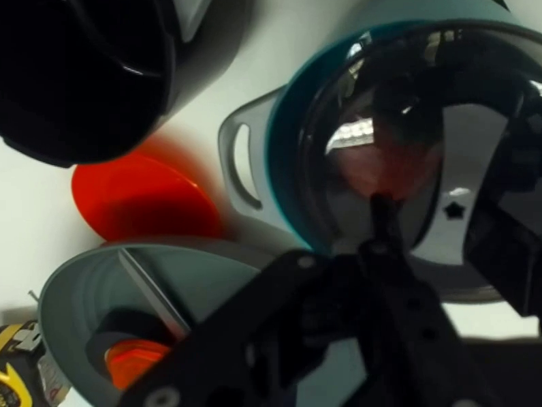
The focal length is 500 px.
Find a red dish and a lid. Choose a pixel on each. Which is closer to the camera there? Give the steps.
Red dish: pixel (147, 202), depth ≈ 30.6 cm
Lid: pixel (473, 141), depth ≈ 16.0 cm
Compare the depths: 16.0 < 30.6
Closer: lid
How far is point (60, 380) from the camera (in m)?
0.405
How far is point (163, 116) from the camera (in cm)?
18.0
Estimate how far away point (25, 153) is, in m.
0.206
